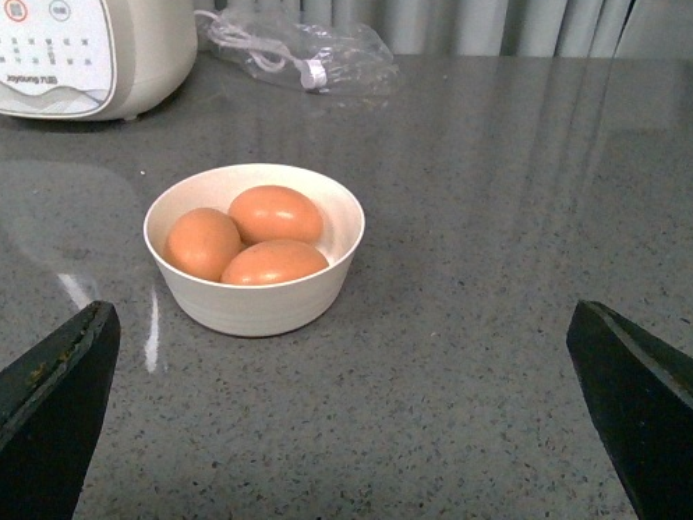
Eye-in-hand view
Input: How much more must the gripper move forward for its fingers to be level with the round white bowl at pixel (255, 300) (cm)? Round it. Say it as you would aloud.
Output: thirteen centimetres
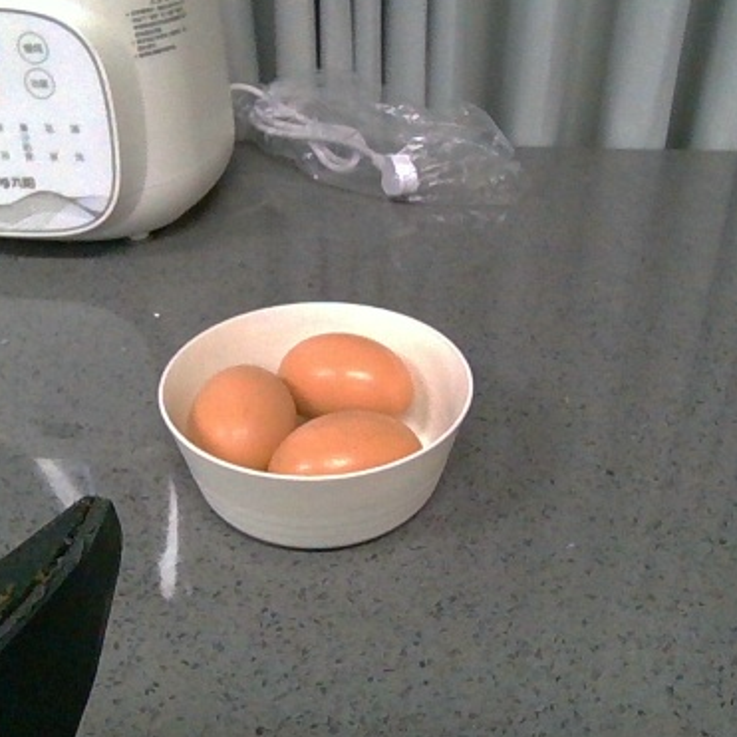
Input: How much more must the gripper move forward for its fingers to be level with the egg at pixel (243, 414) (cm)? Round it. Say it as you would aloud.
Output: seventeen centimetres
